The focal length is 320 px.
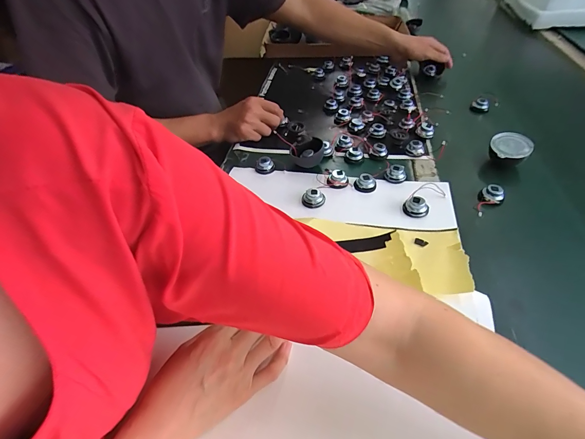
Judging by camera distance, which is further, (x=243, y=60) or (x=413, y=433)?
(x=243, y=60)

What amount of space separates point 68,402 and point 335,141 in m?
0.544

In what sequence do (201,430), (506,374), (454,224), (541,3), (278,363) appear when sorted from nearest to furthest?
(506,374)
(201,430)
(278,363)
(454,224)
(541,3)

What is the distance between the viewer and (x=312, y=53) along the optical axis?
916 millimetres

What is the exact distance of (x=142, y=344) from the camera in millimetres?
235

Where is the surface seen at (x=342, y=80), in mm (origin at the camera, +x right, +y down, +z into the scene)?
(130, -358, 815)

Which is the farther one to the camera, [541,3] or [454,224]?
[541,3]

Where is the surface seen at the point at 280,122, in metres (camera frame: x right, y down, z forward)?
(-0.025, -0.198, 0.643)

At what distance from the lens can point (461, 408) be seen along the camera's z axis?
215 mm

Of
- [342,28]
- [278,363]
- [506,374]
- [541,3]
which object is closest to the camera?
[506,374]

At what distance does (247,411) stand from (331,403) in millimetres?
81

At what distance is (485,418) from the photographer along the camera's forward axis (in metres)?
0.210

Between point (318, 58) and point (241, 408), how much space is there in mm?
906

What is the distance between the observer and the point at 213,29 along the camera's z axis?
2.646 feet

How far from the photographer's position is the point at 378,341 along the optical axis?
22.4cm

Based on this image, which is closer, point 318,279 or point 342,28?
point 318,279

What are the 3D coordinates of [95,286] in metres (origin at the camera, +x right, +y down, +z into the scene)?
(-0.115, 0.039, 0.184)

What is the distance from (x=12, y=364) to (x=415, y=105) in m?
0.750

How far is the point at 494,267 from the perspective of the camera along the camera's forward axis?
0.482 m

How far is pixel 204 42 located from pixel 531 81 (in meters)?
1.073

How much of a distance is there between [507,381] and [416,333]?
61 millimetres

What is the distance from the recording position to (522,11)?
1144 millimetres

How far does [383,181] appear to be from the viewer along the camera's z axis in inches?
21.04
